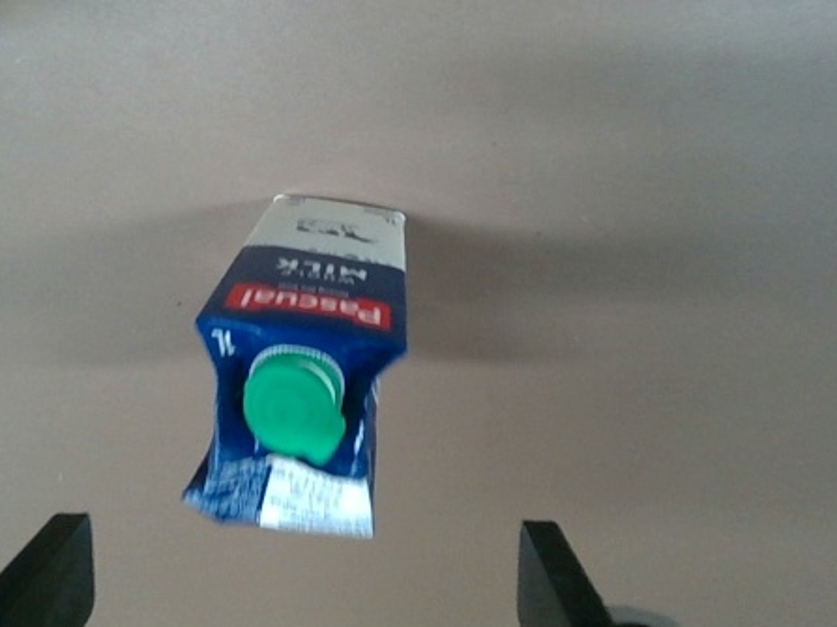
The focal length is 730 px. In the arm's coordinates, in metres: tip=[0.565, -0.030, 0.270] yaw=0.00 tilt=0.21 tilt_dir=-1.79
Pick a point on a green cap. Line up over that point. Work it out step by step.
Green cap: pixel (294, 382)
Going straight down, the gripper lands at: (329, 418)
Gap right in the picture ≈ -0.011 m
Gap up in the picture ≈ 0.012 m
Picture right, in the arm's axes = (cos(yaw), sin(yaw)) = (cos(0.00), sin(0.00)) = (1.000, 0.000)
Picture up, in the arm's axes = (-sin(yaw), cos(yaw)) = (0.000, 1.000)
Move = gap right × picture right + gap up × picture up = -0.011 × (1.000, 0.000) + 0.012 × (0.000, 1.000) = (-0.011, 0.012) m
New position = tip + move = (0.565, -0.030) + (-0.011, 0.012) = (0.554, -0.018) m
Length of the move = √((-0.011)² + 0.012²) = 0.016 m
Already lined up (within 0.02 m)? 0.016 < 0.02, so yes
